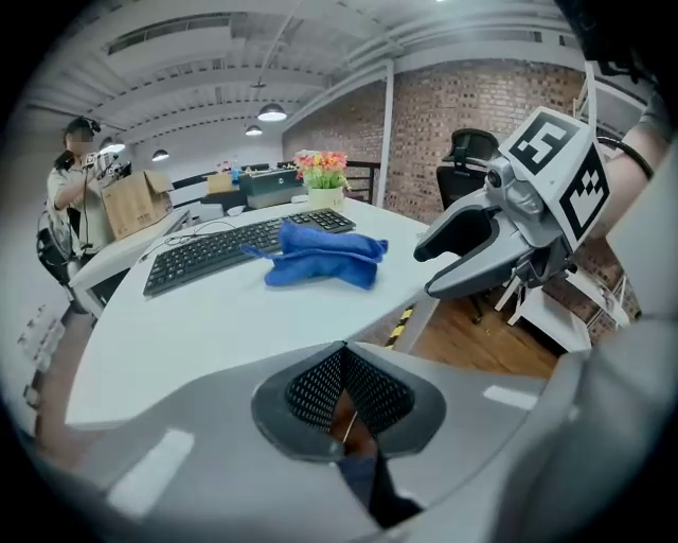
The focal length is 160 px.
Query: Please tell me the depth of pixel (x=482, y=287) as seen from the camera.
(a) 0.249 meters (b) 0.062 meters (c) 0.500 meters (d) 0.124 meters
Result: d
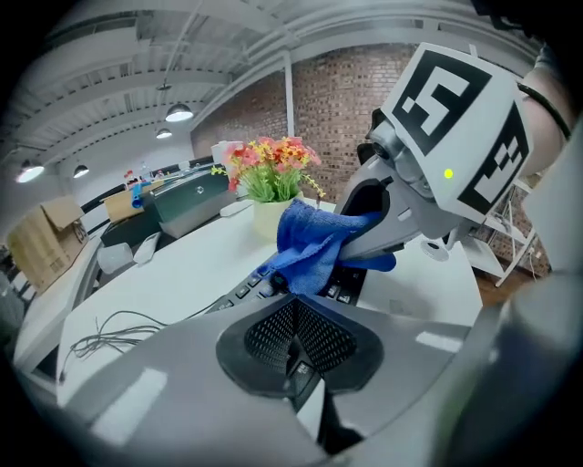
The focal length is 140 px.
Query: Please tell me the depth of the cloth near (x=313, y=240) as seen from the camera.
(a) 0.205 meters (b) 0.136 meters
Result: b
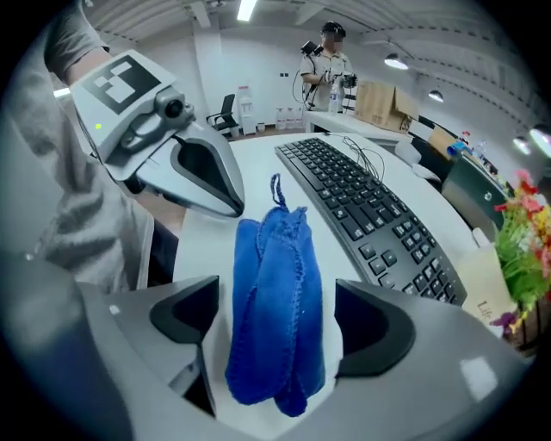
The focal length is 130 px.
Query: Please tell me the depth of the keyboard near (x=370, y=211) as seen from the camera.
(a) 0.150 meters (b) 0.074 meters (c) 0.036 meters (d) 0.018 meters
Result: a
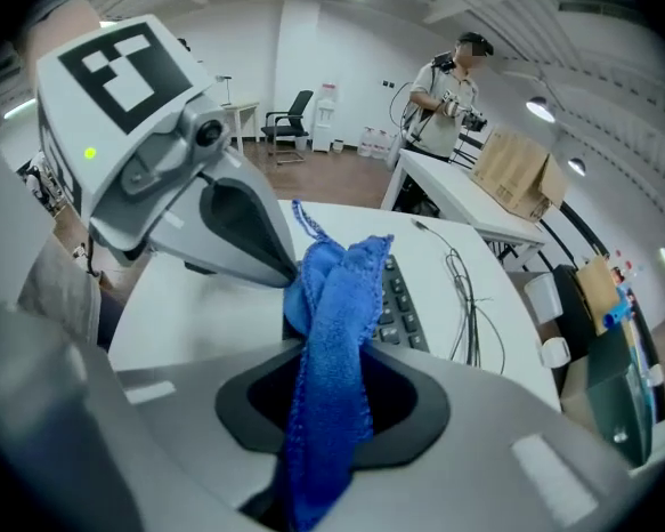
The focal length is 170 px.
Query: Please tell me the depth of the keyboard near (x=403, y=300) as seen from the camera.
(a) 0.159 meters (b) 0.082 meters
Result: a
